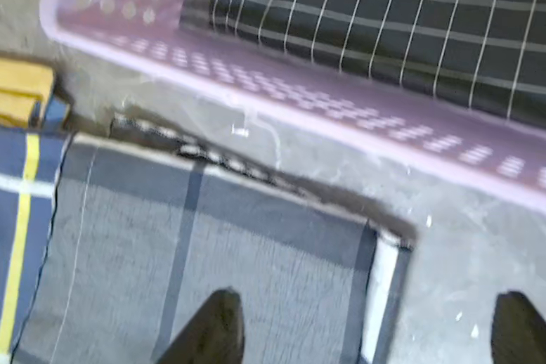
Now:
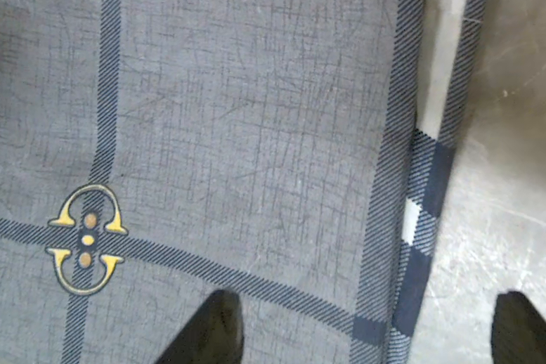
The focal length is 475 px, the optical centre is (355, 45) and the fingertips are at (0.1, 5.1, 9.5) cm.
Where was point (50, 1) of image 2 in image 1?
[146, 238]
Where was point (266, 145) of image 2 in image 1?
[269, 351]
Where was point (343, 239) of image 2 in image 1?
out of view
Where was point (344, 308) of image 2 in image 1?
out of view
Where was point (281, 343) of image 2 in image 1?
out of view
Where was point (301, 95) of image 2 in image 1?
[293, 322]
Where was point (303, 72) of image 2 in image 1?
[296, 309]
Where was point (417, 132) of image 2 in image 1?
[359, 357]
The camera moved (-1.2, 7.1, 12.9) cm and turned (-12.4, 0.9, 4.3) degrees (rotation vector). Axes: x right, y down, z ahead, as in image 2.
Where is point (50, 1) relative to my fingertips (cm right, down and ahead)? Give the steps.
Match in image 1: (146, 238)
Lens distortion: small, but non-square pixels can throw off triangulation
Estimated depth ≈ 18.2 cm
Right of the camera = (x − centre x) × depth ÷ focal length = (50 − 355) × 18.2 ÷ 475 = -11.7 cm
Down from the camera = (y − centre y) × depth ÷ focal length = (1 − 45) × 18.2 ÷ 475 = -1.7 cm
Offset = (right, down, depth) − fingertips = (-11.7, -1.7, 18.2) − (0.1, 5.1, 9.5) = (-11.8, -6.8, 8.7) cm
Between the fingers? no
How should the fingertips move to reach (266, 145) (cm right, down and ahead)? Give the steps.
Match in image 1: (269, 351)
Lens distortion: small, but non-square pixels can throw off triangulation
Estimated depth ≈ 16.0 cm
Right of the camera ≈ -3.0 cm
Down from the camera ≈ 3.1 cm
Offset = (right, down, depth) − fingertips = (-3.0, 3.1, 16.0) − (0.1, 5.1, 9.5) = (-3.1, -2.0, 6.5) cm
Between the fingers? no
